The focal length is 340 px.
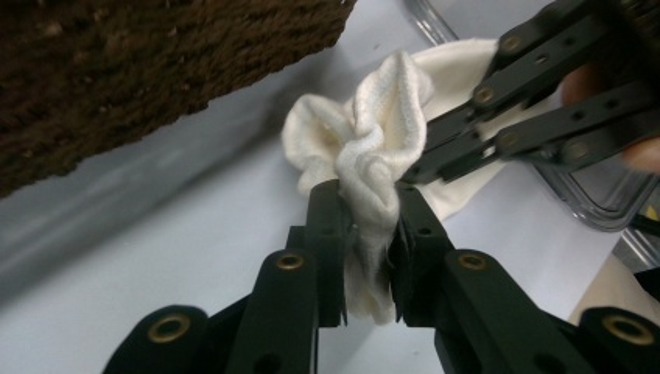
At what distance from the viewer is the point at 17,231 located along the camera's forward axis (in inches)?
4.46

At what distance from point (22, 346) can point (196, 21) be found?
0.379ft

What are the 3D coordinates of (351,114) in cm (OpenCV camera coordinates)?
(0.6, -2.2, 10.3)

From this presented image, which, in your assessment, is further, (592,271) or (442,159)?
(592,271)

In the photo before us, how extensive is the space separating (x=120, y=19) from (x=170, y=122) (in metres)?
0.05

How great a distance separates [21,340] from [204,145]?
0.285ft

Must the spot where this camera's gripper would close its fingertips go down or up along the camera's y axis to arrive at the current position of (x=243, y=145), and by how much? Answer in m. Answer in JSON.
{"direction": "up", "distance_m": 0.025}

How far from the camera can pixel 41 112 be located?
0.10 meters

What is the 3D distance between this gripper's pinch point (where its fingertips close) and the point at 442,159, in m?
0.04

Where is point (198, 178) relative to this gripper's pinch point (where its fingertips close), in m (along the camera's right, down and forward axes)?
(-0.063, -0.011, 0.024)

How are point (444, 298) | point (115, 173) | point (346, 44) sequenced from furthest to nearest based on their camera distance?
point (346, 44) → point (115, 173) → point (444, 298)

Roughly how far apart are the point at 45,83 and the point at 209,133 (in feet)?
0.19

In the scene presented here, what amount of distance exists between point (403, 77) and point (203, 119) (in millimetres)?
91

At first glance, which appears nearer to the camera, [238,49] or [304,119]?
[304,119]

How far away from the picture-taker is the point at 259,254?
13.5 centimetres

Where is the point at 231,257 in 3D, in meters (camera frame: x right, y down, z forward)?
(-0.039, 0.028, 0.132)

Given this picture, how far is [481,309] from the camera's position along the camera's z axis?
0.177 feet

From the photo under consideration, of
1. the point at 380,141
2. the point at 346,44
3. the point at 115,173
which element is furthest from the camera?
the point at 346,44

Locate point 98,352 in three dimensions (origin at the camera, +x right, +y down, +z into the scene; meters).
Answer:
(-0.077, 0.055, 0.110)

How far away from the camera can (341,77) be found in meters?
0.17

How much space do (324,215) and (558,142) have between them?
101 millimetres

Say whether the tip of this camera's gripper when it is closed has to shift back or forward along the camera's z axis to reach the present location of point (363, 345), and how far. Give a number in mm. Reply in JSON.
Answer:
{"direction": "forward", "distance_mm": 23}

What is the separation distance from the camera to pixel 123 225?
12.4 centimetres

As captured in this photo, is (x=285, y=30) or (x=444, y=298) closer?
(x=444, y=298)

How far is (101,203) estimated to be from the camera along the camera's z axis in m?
0.12

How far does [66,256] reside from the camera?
115mm

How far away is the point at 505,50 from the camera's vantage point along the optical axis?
0.454ft
